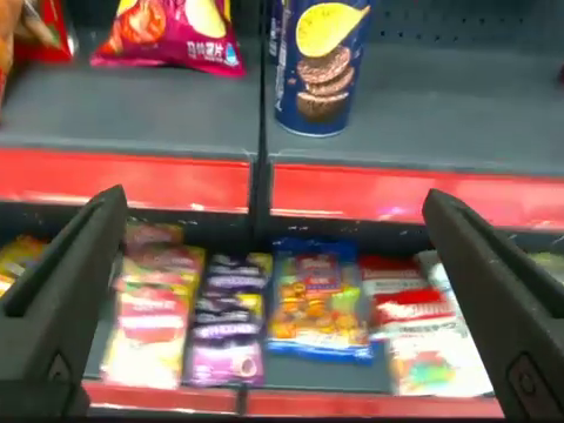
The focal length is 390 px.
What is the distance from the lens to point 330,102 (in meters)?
0.302

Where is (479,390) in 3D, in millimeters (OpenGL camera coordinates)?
(297, -271, -593)

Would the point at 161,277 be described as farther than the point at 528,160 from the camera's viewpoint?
Yes

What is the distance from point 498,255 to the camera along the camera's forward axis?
0.100 meters

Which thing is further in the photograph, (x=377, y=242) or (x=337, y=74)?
(x=377, y=242)

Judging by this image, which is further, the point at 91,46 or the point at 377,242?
the point at 377,242

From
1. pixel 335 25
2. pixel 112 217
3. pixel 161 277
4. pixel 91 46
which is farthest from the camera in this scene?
pixel 161 277

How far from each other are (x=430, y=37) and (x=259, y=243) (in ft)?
1.448

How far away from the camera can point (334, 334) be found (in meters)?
0.608

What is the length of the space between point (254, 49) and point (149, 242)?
1.431ft

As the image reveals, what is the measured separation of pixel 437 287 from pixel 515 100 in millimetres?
379

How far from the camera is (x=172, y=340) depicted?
0.578m

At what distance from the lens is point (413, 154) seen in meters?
0.302

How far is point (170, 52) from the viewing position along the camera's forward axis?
15.69 inches

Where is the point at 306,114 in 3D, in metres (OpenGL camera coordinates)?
(0.019, 0.077, -0.310)

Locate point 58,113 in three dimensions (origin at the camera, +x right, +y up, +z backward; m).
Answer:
(-0.194, 0.085, -0.318)

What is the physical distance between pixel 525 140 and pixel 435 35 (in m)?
0.259

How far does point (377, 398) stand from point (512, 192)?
1.323 ft

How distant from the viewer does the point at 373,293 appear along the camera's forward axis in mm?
683

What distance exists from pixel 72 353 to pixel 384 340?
621 mm

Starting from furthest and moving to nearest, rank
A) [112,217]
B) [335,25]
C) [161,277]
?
[161,277]
[335,25]
[112,217]

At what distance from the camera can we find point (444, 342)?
621mm

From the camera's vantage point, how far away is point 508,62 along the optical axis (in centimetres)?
51.2
